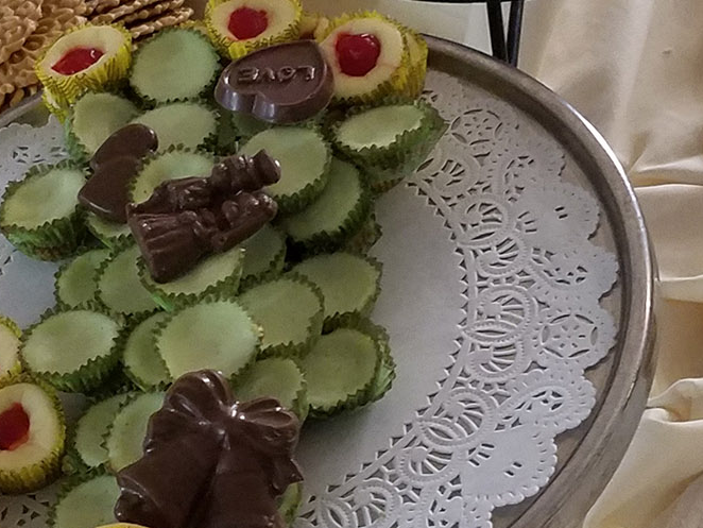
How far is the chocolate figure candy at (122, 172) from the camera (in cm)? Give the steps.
Edges: (138, 122), (99, 217)
Actual span: about 5.3 cm
Span in pixels = sqrt((138 - 99)^2 + (217 - 122)^2) = 103 px
Focal length: about 1350 px
Depth = focal length * actual span / span in pixels = 1350 * 5.3 / 103 = 69.5 cm
